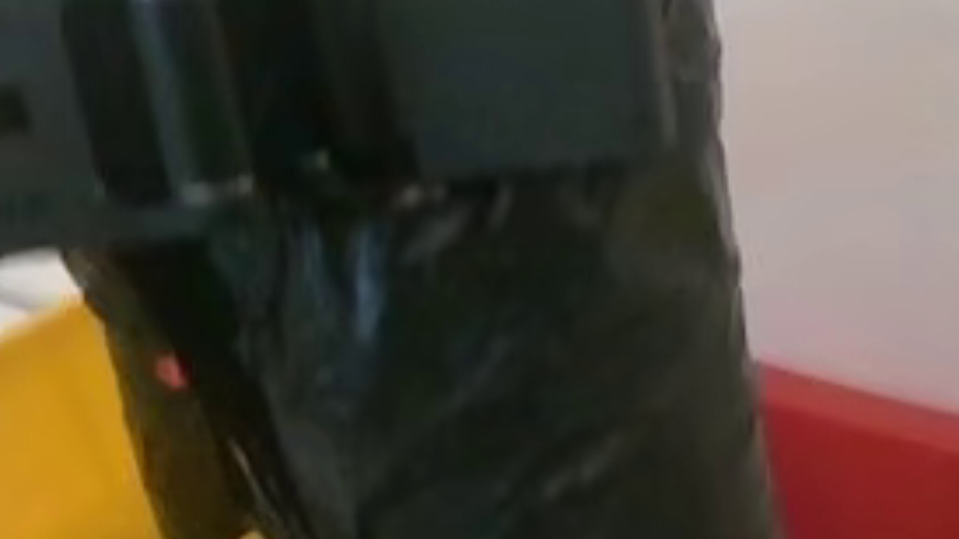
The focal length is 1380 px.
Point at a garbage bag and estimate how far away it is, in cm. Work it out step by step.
Pixel: (477, 386)
Edge pixels: (183, 366), (737, 264)
Size in pixels = √((737 - 183)² + (366 - 264)²) = 563 px
Physical size ≈ 4.7 cm
Depth = focal length · physical size / size in pixels = 1380 · 4.7 / 563 = 11.5 cm
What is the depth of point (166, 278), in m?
0.110
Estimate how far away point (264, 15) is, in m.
0.106
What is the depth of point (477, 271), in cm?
12.0
